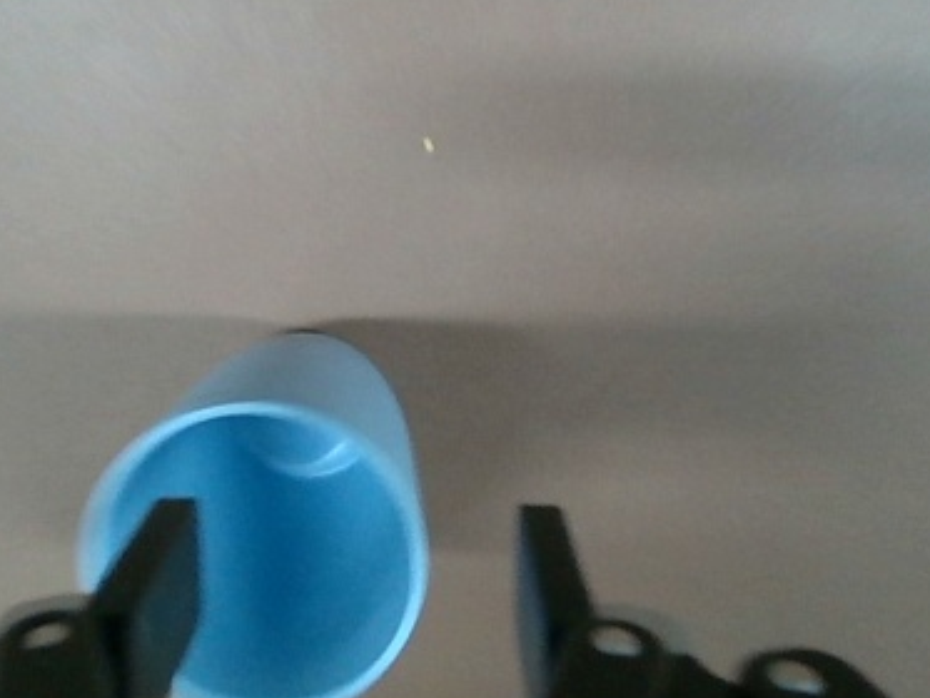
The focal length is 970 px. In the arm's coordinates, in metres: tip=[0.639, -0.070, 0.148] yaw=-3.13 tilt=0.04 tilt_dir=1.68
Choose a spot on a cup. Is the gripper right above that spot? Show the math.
Cup: pixel (290, 449)
Spot straight below the gripper: (373, 440)
Offset right in the picture ≈ -0.030 m
Offset up in the picture ≈ -0.029 m
Picture right, in the arm's axes = (cos(yaw), sin(yaw)) = (cos(-3.13), sin(-3.13)) = (-1.000, -0.012)
Picture up, in the arm's axes = (-sin(yaw), cos(yaw)) = (0.012, -1.000)
Move = offset right × picture right + offset up × picture up = -0.030 × (-1.000, -0.012) + (-0.029) × (0.012, -1.000) = (0.030, 0.029) m
Target = tip + move = (0.639, -0.070) + (0.030, 0.029) = (0.669, -0.041) m
Distance to move = √(0.030² + 0.029²) = 0.042 m
Lined up (within 0.02 m)? 0.042 ≥ 0.02, so no
